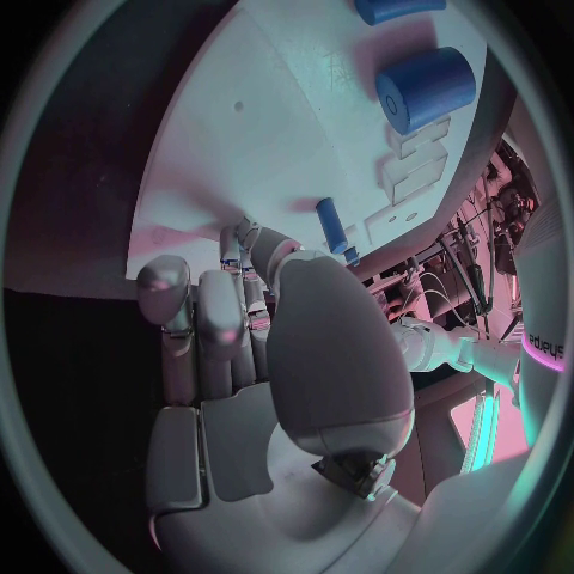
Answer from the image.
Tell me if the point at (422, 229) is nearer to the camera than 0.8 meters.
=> yep
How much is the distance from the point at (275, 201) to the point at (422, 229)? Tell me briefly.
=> The distance of the point at (275, 201) from the point at (422, 229) is about 0.418 meters.
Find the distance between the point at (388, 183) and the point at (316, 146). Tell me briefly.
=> Straight-line distance, the point at (388, 183) to the point at (316, 146): 0.085 meters.
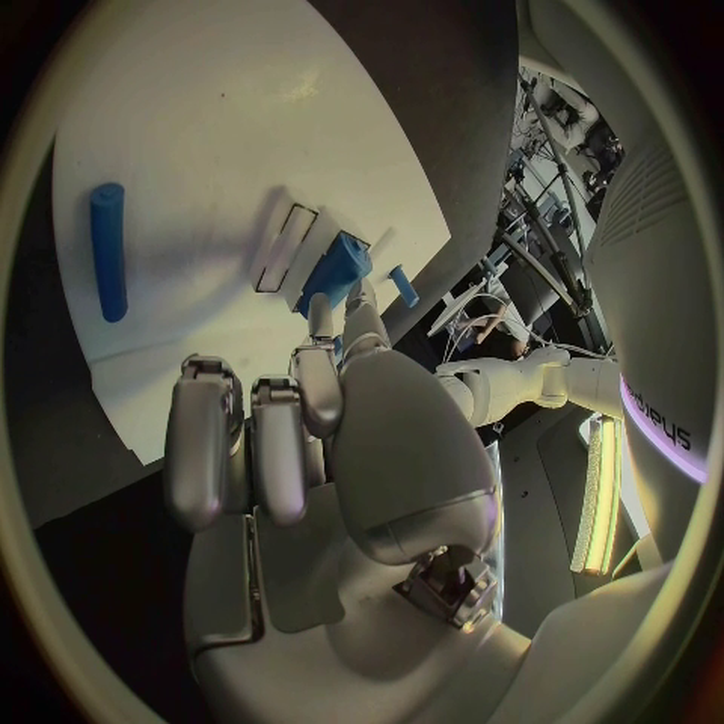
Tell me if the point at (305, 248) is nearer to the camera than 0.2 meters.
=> yep
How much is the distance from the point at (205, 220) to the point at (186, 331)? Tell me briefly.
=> The distance of the point at (205, 220) from the point at (186, 331) is about 0.071 meters.
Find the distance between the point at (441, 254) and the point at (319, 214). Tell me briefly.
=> Straight-line distance, the point at (441, 254) to the point at (319, 214): 0.296 meters.
